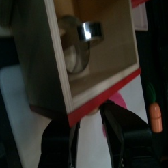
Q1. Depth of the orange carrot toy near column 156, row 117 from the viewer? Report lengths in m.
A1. ~0.289 meters

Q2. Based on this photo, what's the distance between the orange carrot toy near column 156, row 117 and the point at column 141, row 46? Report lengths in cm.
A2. ~16.0 centimeters

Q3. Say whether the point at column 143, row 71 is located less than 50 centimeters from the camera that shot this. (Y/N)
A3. Y

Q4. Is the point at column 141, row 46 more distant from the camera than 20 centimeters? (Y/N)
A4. Y

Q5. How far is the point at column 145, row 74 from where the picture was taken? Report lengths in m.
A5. ~0.321 meters

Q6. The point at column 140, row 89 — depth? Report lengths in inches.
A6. ~11.3 inches

